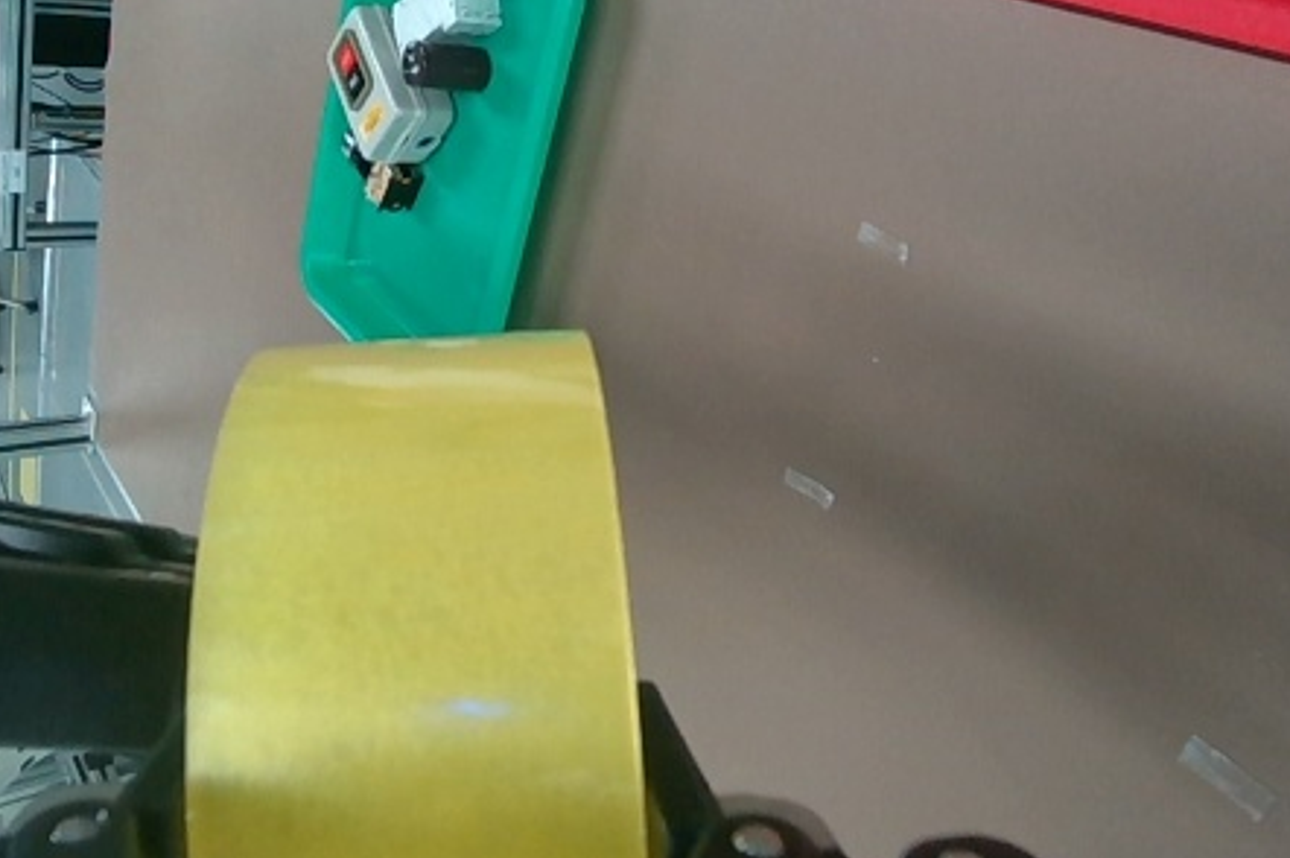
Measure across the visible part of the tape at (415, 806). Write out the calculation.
Actual size ≈ 4.9 cm
Edge pixels: (186, 694), (632, 671)
Size in the image = √((632 - 186)² + (694 - 671)²) = 447 px
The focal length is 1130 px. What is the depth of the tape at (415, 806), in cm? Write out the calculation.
Distance = focal length · actual size / size in the image = 1130 · 4.9 / 447 = 12.4 cm
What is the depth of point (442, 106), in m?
0.754
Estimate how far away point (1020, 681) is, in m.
0.471
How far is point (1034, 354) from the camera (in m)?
0.457
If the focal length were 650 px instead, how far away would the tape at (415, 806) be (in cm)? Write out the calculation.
Distance = focal length · actual size / size in the image = 650 · 4.9 / 447 = 7.1 cm
